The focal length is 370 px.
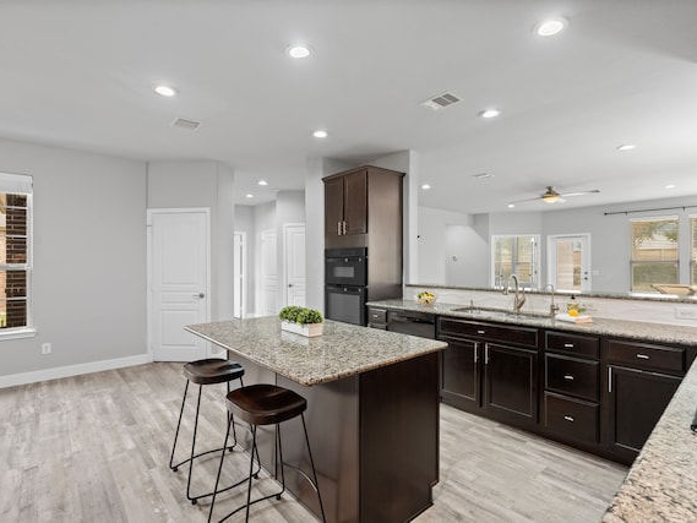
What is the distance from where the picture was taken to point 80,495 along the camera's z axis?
7.22 ft

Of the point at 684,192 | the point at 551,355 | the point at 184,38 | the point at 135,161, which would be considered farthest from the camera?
the point at 684,192

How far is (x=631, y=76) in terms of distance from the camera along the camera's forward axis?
272 cm

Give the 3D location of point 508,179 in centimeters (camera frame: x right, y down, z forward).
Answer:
(275, -141, 626)

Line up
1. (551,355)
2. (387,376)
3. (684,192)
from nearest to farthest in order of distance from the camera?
(387,376), (551,355), (684,192)

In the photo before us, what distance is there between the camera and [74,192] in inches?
179

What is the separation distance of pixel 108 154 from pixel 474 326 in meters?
4.91

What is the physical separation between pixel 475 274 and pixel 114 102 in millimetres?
9217

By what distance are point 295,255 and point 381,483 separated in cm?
555

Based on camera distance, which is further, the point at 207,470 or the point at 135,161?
the point at 135,161

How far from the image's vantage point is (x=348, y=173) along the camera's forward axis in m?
4.36

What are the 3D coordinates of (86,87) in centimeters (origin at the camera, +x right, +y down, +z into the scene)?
(-208, -138, 290)

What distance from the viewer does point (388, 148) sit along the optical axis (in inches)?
177

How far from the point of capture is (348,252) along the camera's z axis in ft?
14.4

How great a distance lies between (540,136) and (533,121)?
0.54 metres

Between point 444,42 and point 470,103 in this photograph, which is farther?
point 470,103

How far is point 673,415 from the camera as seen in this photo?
1081 mm

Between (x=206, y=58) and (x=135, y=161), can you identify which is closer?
(x=206, y=58)

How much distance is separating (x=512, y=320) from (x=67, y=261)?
5050 mm

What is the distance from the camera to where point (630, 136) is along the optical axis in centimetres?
404

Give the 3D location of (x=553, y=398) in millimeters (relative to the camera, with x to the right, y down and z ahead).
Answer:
(1547, 1036, 2764)

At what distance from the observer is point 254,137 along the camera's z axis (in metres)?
4.15

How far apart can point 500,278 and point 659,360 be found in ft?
26.1
